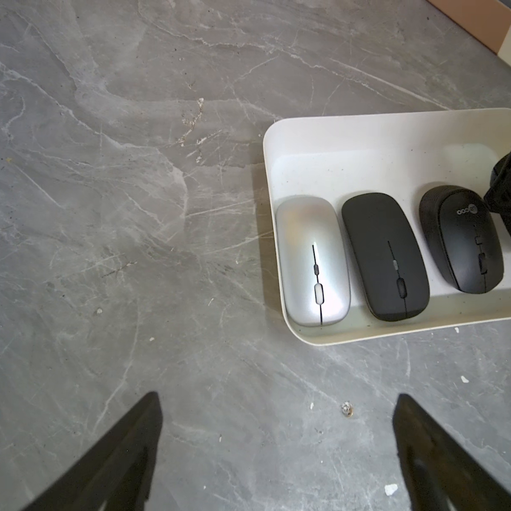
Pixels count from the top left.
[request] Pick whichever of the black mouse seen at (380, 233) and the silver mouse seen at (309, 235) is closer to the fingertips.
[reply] silver mouse
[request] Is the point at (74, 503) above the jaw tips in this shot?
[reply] no
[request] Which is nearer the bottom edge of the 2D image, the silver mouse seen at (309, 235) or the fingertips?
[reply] the fingertips
